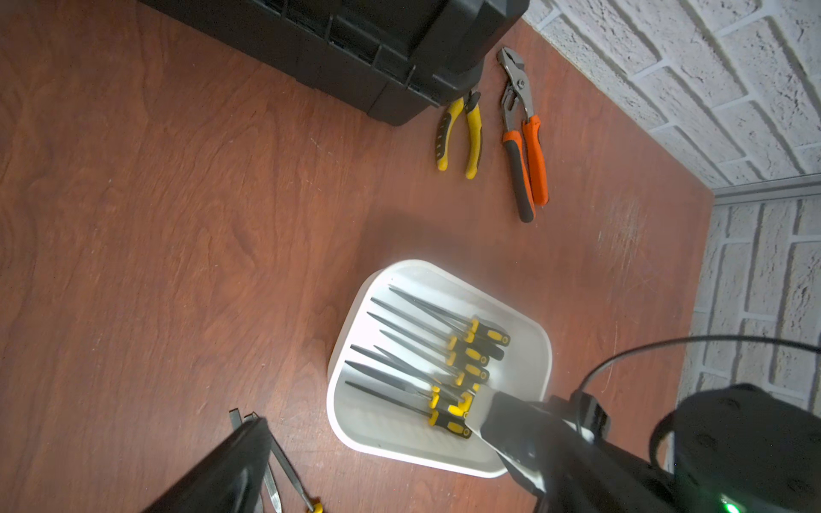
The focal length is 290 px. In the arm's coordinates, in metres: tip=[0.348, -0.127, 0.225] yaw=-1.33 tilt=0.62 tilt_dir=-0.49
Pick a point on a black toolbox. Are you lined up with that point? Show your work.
Black toolbox: pixel (394, 56)
Spot straight below the gripper: (312, 313)
Offset right in the image ≈ 0.039 m
Offset up in the image ≈ 0.180 m
Image right, in the arm's axes = (cos(yaw), sin(yaw)) = (cos(-1.33), sin(-1.33)) = (0.238, -0.971)
Image up, in the arm's axes = (-sin(yaw), cos(yaw)) = (0.971, 0.238)
Move = offset right * image right + offset up * image up = 0.039 * (0.238, -0.971) + 0.180 * (0.971, 0.238) = (0.184, 0.005) m
Target = tip + move = (0.348, -0.127) + (0.184, 0.005) = (0.532, -0.122) m
Distance to move = sqrt(0.184^2 + 0.005^2) = 0.184 m
Lined up (within 0.02 m)? 0.184 >= 0.02, so no
